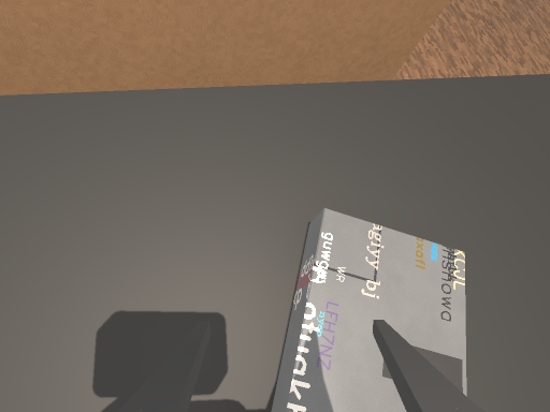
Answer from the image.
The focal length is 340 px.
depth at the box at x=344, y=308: 208 millimetres.
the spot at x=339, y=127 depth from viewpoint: 308 millimetres.
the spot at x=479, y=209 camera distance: 306 millimetres.
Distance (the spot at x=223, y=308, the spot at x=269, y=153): 126 millimetres.
